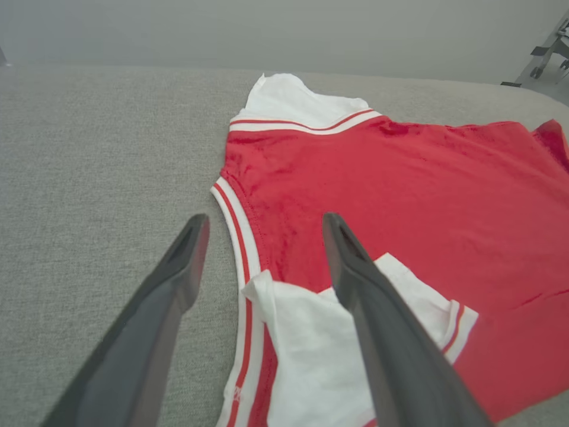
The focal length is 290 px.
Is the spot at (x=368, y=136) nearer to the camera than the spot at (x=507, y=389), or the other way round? The spot at (x=507, y=389) is nearer.
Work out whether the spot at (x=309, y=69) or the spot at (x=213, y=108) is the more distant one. It would be the spot at (x=309, y=69).
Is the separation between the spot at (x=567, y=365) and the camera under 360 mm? yes
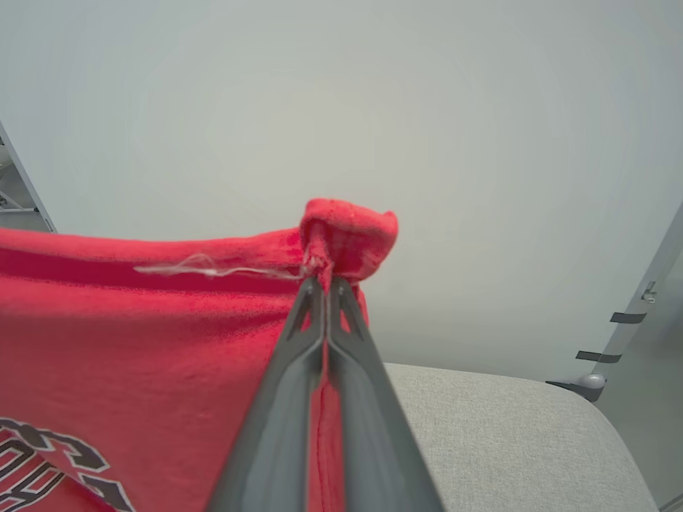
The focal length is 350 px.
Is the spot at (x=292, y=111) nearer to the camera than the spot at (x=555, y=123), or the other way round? The spot at (x=555, y=123) is nearer.
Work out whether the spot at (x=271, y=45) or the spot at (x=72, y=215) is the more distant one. It would be the spot at (x=72, y=215).
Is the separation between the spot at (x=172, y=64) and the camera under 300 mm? no
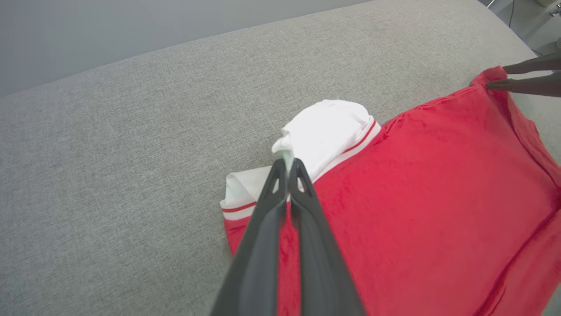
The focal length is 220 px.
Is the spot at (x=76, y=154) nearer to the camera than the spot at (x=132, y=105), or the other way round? The spot at (x=76, y=154) is nearer.
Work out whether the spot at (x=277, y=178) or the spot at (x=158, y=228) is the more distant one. It would be the spot at (x=158, y=228).
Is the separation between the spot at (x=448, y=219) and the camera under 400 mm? yes
